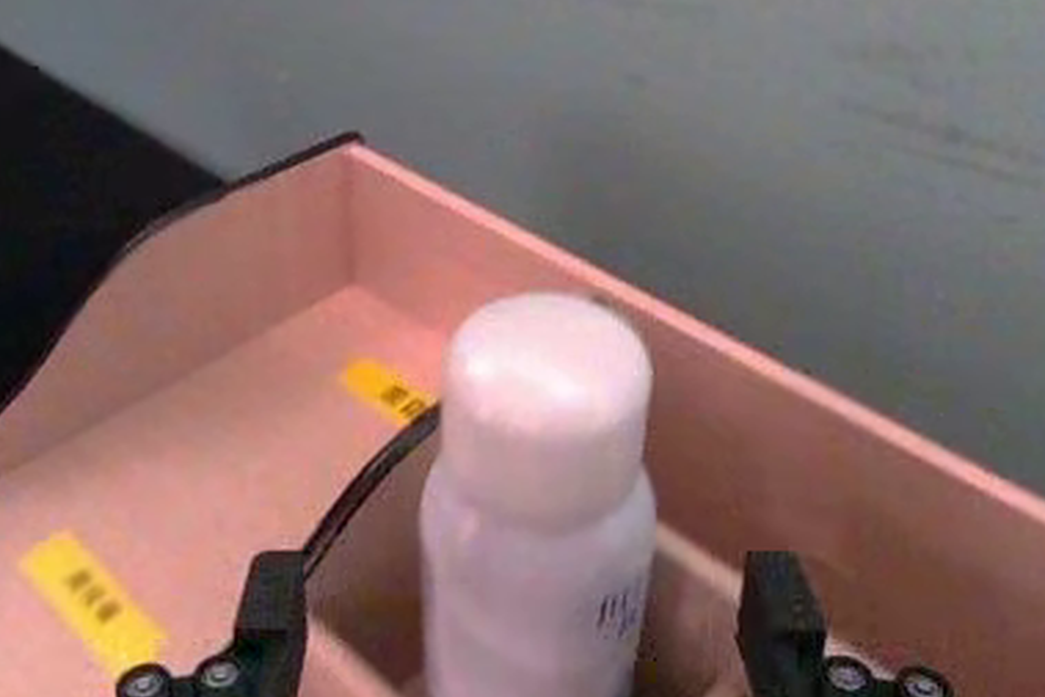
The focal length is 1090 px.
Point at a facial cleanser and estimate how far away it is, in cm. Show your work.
Location: (539, 535)
Edge pixels: (420, 545), (654, 545)
Size in pixels = 654 − 420 = 234 px
True size ≈ 4.3 cm
Distance from the camera = focal length × true size / size in pixels = 1090 × 4.3 / 234 = 20.0 cm
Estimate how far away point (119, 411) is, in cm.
32.5
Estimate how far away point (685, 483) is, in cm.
29.8
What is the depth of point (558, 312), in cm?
18.7
